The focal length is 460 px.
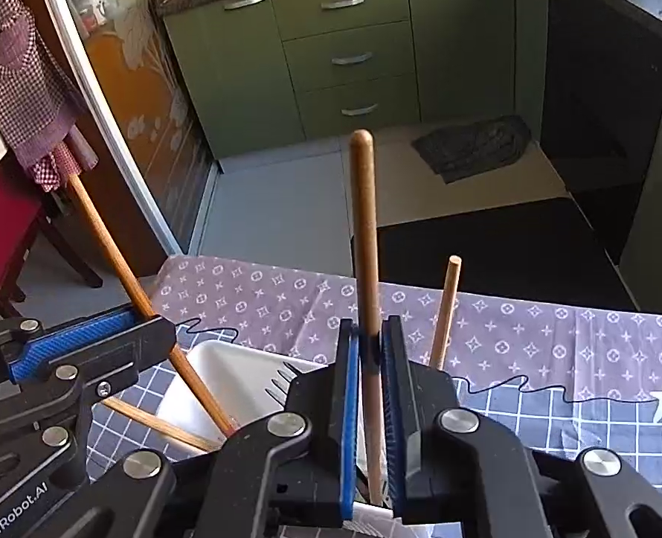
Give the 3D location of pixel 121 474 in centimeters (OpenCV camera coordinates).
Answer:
(-3.7, 3.7, 7.0)

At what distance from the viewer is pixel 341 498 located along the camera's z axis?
0.07m

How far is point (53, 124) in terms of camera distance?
1029 millimetres

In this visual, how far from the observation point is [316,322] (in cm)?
43.7

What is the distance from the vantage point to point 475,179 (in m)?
1.60

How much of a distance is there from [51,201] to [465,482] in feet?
5.94

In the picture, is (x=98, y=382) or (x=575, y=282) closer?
(x=98, y=382)

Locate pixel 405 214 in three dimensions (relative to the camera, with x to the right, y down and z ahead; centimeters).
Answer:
(25.4, -18.6, 155.6)

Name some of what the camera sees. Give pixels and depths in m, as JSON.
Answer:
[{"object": "round-tipped wooden handle", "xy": [364, 240], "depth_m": 0.111}]

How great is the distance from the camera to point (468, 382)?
0.36 metres

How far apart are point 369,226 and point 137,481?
76 mm

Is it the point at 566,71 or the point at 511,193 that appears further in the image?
the point at 511,193

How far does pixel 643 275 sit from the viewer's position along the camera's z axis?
3.195 feet

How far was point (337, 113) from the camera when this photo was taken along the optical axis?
5.647 ft

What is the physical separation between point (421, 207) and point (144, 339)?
1.48 m

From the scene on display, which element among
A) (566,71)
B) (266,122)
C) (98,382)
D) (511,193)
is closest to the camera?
(98,382)

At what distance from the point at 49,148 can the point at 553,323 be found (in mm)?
1245

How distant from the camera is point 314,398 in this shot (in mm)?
96
